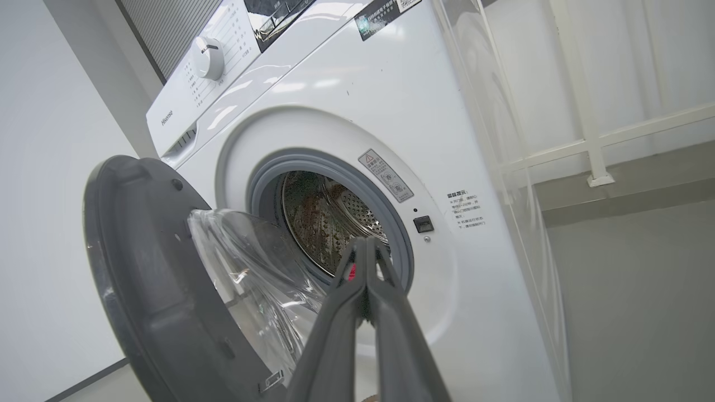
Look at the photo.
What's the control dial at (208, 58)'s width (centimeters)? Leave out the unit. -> 4.3
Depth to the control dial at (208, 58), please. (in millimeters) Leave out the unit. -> 361
